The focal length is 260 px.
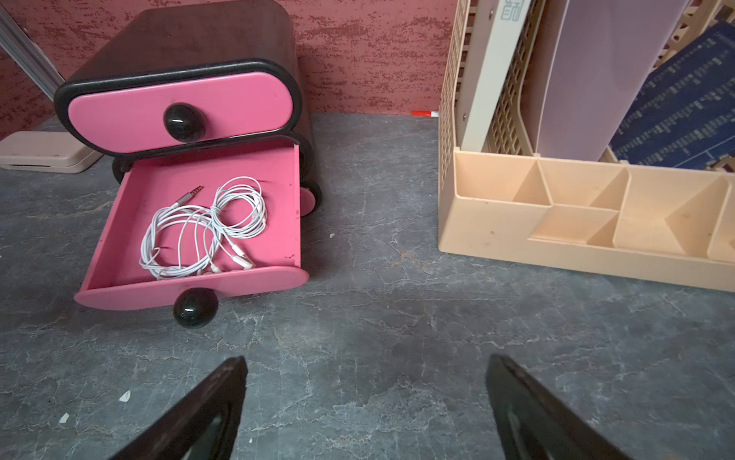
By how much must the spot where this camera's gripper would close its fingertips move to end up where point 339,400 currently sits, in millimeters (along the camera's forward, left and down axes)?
(132, 20, 93)

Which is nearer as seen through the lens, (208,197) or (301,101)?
(301,101)

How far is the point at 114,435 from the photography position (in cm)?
21.7

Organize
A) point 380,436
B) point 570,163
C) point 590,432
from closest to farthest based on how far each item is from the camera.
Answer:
point 590,432 → point 380,436 → point 570,163

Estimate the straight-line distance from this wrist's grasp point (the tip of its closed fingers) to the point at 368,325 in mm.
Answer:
175

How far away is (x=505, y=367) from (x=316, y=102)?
550 mm

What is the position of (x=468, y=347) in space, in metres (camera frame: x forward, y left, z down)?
(0.248, -0.103, 0.110)

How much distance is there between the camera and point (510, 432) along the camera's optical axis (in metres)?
0.082

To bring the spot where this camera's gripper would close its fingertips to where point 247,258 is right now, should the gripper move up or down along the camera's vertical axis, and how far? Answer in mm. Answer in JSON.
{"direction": "up", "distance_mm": 21}

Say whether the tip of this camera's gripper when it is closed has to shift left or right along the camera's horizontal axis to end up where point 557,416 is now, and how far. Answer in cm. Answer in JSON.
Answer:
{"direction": "right", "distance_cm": 5.0}

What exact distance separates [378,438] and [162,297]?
0.209 metres

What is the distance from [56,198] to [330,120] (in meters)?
0.446

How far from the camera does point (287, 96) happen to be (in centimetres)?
23.4

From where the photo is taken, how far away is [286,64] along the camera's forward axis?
0.231 meters

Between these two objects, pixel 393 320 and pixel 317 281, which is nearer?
pixel 393 320

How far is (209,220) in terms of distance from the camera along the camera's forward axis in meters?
0.259

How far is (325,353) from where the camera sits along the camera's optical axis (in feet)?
0.821

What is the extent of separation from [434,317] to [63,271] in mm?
445

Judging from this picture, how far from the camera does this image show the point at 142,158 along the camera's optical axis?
0.818 ft

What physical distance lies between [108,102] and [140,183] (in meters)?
0.080

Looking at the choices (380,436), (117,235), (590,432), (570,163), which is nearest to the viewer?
(590,432)

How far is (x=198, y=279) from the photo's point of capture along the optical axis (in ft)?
0.669

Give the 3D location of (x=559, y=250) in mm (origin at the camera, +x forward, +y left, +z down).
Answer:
(266, -204, 25)

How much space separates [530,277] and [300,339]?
0.839 feet

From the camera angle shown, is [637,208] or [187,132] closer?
[187,132]

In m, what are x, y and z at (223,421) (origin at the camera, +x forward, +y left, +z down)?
(0.082, 0.044, 0.059)

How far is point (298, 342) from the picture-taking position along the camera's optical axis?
25.6 centimetres
